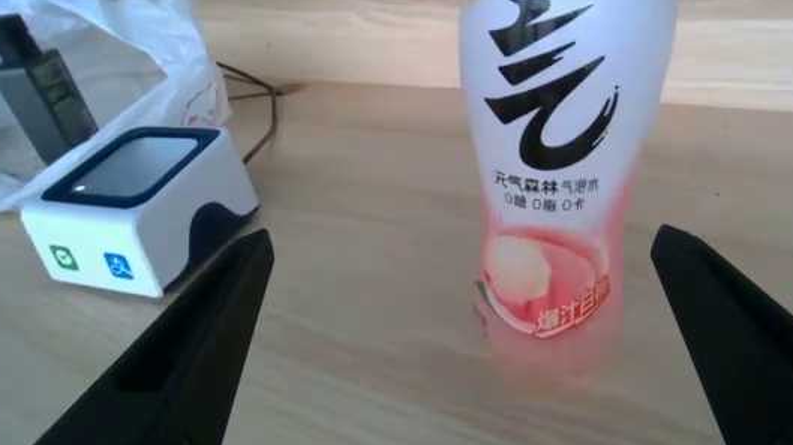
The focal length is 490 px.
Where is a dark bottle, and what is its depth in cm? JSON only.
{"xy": [33, 81], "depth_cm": 46.7}
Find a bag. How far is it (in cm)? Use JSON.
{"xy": [126, 38], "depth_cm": 44.5}
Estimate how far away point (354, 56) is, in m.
0.594
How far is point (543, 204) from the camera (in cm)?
15.6
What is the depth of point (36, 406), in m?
0.250
